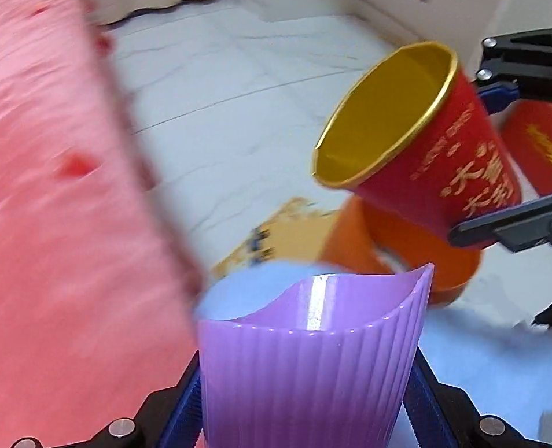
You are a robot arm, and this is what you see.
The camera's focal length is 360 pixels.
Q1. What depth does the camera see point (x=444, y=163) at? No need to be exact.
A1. 11 centimetres

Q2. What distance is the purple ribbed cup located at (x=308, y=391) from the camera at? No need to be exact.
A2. 7 centimetres

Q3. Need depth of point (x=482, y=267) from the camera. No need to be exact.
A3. 87 centimetres

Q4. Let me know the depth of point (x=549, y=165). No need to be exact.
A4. 99 centimetres

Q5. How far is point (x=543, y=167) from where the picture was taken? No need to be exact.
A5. 101 centimetres

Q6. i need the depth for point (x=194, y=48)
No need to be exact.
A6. 136 centimetres

